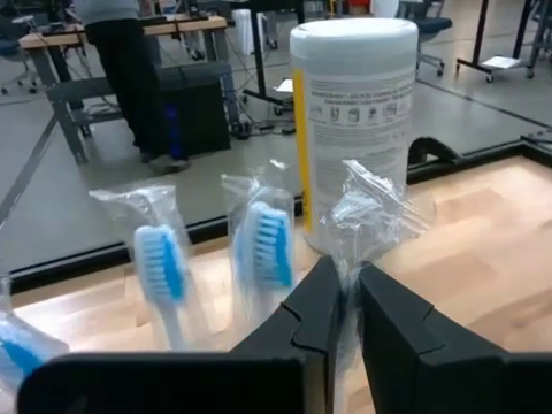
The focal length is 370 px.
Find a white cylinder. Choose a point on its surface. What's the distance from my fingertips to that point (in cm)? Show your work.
Where the fingertips would meet: at (346, 275), depth ≈ 11.0 cm
White cylinder: at (352, 53), depth ≈ 27.4 cm
Forward = object depth - fingertip depth = 27.4 - 11.0 = 16.4 cm
Right of the fingertips ≈ 2.0 cm
Down from the fingertips ≈ -13.5 cm
Total distance = √(forward² + right² + down²) = √(16.4² + 2.0² + (-13.5)²) = 21.3 cm
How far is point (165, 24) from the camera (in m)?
2.344
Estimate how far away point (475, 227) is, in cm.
41.9
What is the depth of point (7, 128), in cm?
336.3
